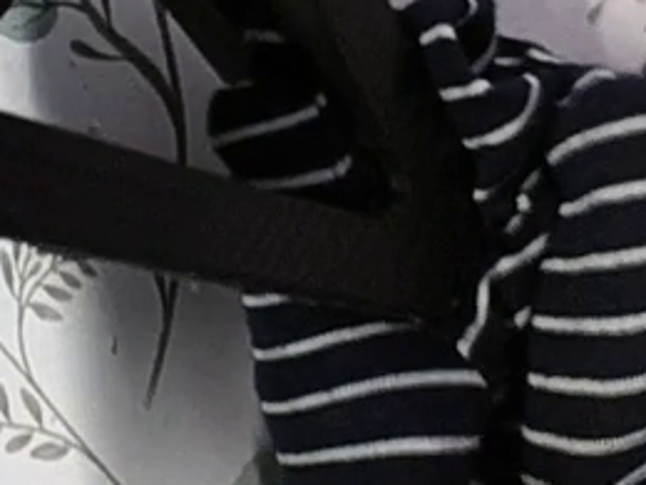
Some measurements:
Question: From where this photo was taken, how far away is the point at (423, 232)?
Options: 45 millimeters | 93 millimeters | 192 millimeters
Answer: 93 millimeters

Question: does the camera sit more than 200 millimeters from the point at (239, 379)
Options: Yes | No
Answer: No

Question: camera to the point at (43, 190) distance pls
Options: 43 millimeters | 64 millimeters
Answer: 64 millimeters

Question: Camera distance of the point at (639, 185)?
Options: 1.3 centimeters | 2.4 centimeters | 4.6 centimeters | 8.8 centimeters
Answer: 8.8 centimeters

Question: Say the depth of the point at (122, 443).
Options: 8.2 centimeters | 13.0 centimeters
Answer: 13.0 centimeters

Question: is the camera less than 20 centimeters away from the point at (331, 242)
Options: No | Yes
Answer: Yes

